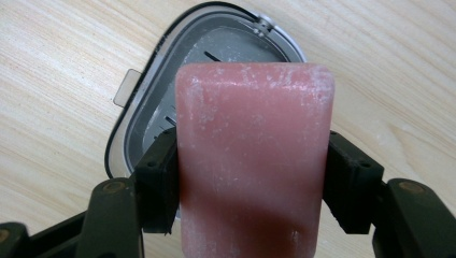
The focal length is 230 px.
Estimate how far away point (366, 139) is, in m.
0.18
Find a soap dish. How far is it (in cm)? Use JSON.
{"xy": [218, 33], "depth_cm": 14.1}
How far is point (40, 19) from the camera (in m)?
0.16
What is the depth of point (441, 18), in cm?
16.0
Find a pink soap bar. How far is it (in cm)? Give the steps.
Position in the image: (254, 108)
Edge pixels: (180, 160), (325, 160)
Size in pixels = 325 - 180 = 145 px
True size: about 4.9 cm
Depth = focal length * true size / size in pixels = 230 * 4.9 / 145 = 7.8 cm
